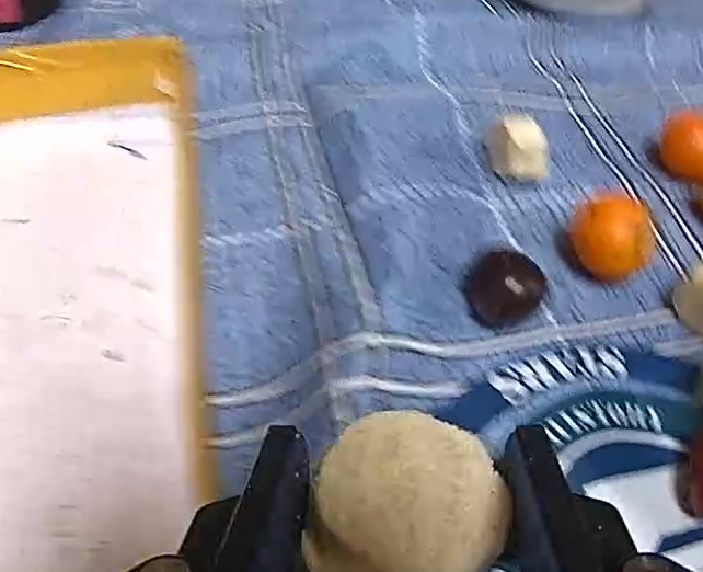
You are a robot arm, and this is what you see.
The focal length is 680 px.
### depth check: point 176,469 vs point 207,10, which is farther
point 207,10

### Which one's further back, point 347,292 or point 253,182?
point 253,182

### does the camera sit more than 80 millimeters from point 8,571
Write 1 for yes and 0 for no.
1

### Compute the depth of point 504,197 in camera coordinates.
273 millimeters

### Please report the distance between the lens and point 199,235.
250 millimeters

